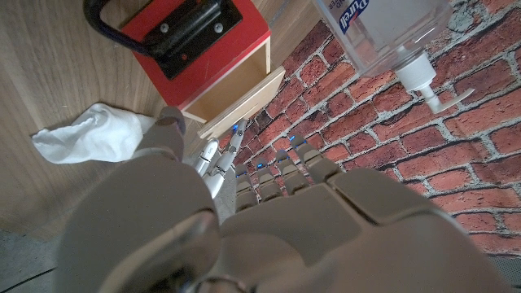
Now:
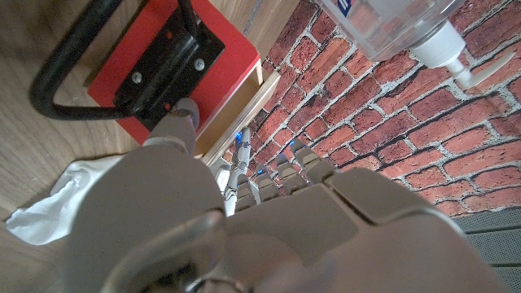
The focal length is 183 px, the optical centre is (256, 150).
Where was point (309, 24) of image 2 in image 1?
[322, 45]
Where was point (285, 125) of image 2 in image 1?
[285, 134]
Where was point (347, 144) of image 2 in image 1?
[340, 163]
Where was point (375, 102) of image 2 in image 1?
[371, 127]
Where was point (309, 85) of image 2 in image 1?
[314, 100]
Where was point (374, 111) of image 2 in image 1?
[368, 135]
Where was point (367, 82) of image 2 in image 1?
[366, 108]
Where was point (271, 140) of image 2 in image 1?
[270, 146]
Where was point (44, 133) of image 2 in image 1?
[85, 67]
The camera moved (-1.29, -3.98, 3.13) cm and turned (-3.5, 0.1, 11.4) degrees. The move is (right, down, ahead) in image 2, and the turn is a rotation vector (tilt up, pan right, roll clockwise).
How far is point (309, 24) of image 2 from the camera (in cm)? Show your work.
Match in image 1: (322, 45)
Lens distortion: small, but non-square pixels can throw off triangulation
Depth by eye ≈ 50.7 cm
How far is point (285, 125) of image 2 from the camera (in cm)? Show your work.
Match in image 1: (285, 134)
Lens distortion: small
Without the rotation = (285, 134) rotated by (3.5, -0.1, -11.4) degrees = (280, 117)
Shift in y = 117 − 125 = -8 px, too small to triangulate
Depth by eye ≈ 74.0 cm
